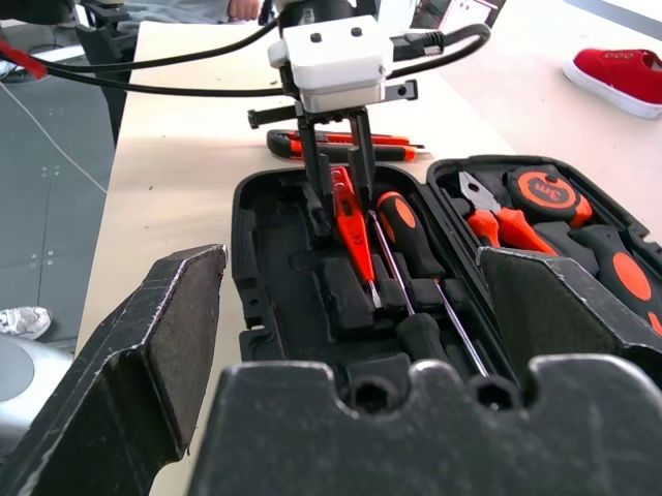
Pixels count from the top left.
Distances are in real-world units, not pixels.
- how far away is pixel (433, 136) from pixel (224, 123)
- around 21.1 centimetres
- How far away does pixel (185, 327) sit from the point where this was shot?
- around 7.2 centimetres
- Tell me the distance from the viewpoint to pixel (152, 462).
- around 6.4 centimetres
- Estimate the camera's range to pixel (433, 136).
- around 42.3 centimetres
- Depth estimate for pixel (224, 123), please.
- around 39.6 centimetres
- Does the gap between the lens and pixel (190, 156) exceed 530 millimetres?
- no
